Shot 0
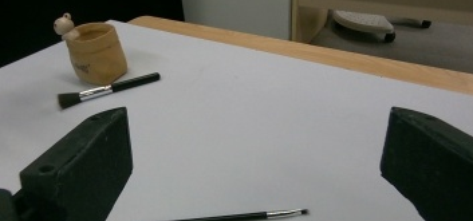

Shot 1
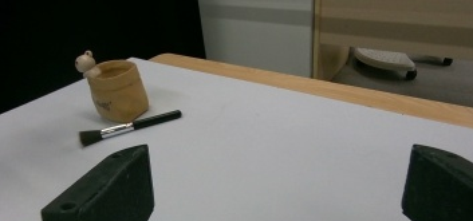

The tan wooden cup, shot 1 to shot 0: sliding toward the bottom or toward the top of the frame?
toward the top
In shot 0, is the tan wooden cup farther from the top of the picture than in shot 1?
no
